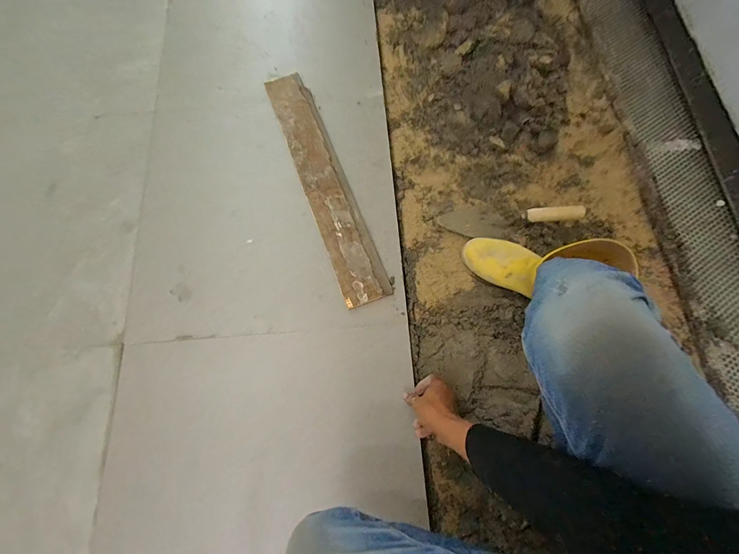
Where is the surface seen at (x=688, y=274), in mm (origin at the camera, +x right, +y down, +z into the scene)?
(696, -5, 728)

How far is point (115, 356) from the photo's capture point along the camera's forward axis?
685 mm

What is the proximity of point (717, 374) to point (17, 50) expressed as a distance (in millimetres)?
1995

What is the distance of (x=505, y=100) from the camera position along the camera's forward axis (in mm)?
806

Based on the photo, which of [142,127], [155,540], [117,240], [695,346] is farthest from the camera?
[142,127]

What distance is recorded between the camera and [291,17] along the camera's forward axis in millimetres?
954

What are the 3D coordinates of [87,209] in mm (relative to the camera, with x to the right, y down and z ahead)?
(-674, -160, 798)

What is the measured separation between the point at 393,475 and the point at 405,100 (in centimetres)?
89.4

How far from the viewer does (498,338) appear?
69.2 cm

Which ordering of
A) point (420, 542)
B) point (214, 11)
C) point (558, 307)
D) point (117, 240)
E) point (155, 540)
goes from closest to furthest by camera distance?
point (558, 307), point (420, 542), point (155, 540), point (117, 240), point (214, 11)

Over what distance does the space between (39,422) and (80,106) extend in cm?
78.5

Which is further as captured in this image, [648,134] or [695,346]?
[648,134]

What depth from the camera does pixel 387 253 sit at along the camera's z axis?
2.441 feet

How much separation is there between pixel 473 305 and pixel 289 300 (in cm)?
40.3

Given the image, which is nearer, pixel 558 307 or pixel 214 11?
pixel 558 307

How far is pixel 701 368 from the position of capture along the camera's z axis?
2.232 feet

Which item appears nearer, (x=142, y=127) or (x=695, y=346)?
(x=695, y=346)

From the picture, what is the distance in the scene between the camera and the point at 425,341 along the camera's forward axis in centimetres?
71.3

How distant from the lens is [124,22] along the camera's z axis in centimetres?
100.3

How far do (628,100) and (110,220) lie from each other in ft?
4.373

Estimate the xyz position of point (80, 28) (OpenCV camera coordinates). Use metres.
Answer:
(-0.886, -0.762, 1.024)

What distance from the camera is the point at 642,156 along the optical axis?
2.709 ft

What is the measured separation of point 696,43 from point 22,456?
1.697 metres
